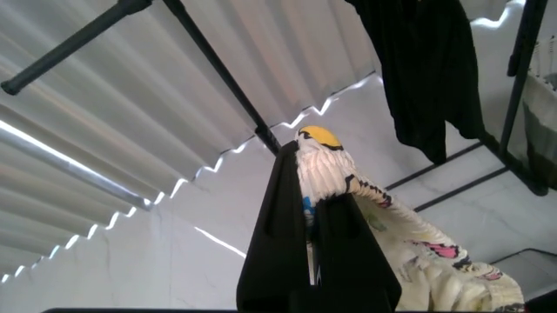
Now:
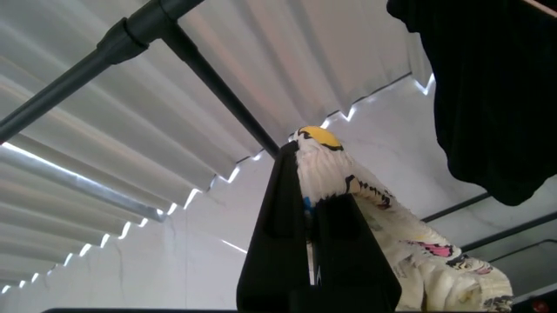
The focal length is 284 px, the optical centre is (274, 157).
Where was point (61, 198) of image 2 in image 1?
[53, 184]
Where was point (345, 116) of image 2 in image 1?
[318, 110]
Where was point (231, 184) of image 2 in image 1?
[215, 173]
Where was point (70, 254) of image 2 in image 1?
[57, 246]
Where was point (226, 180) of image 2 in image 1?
[212, 169]
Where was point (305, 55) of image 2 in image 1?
[281, 52]
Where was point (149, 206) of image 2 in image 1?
[137, 196]
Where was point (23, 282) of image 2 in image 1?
[6, 276]
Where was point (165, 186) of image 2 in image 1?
[154, 175]
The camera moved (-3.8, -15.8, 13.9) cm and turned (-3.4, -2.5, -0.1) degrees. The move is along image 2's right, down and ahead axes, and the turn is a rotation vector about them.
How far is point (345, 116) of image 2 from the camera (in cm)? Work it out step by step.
In image 1: (318, 110)
Lens distortion: small
Corrected for the turn = (318, 110) rotated by (3.4, 2.5, 0.1) degrees = (331, 92)
Parallax in y = 92 - 116 = -24 px
Pixels from centre = 92 - 157 = -65 px
Depth = (focal length × move down - pixels from centre × move ahead) / parallax = (284 × (-15.8) - (-65) × 13.9) / (-24) = (-4487.2 - (-903.5)) / (-24) = -3583.7 / (-24) = 149.3 cm
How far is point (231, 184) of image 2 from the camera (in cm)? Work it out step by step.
In image 1: (215, 173)
Lens distortion: small
Corrected for the turn = (215, 173) rotated by (3.4, 2.5, 0.1) degrees = (228, 156)
Parallax in y = 156 - 184 = -28 px
Pixels from centre = 156 - 157 = -1 px
Depth = (focal length × move down - pixels from centre × move ahead) / parallax = (284 × (-15.8) - (-1) × 13.9) / (-28) = (-4487.2 - (-13.9)) / (-28) = -4473.3 / (-28) = 159.8 cm
